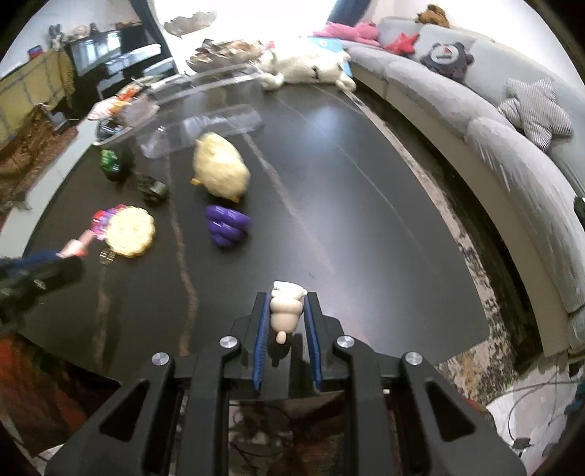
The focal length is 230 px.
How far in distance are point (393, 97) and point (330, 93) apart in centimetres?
86.3

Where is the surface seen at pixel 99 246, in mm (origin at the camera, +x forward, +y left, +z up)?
(212, 238, -10)

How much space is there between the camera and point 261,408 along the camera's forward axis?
420 mm

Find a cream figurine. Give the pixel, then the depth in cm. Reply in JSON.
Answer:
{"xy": [286, 305], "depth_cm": 11.6}

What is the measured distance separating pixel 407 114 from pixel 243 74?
96.2 centimetres

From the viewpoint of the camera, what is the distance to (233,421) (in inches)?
15.60

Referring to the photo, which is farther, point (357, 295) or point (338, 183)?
point (338, 183)

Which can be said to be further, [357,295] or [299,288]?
[357,295]

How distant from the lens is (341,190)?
242 mm

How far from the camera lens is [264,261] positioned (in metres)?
0.193

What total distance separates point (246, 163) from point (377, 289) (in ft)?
0.717

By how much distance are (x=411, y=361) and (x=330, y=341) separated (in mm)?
33

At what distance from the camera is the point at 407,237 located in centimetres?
20.0

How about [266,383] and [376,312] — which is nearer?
[266,383]

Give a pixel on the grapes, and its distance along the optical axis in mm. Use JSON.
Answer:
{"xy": [227, 225], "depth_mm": 185}

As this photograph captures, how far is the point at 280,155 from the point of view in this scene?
0.287 metres

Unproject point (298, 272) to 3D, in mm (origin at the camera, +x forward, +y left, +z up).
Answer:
(185, -10, -28)

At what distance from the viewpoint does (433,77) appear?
0.684 metres

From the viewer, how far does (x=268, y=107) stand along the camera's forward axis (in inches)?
15.72
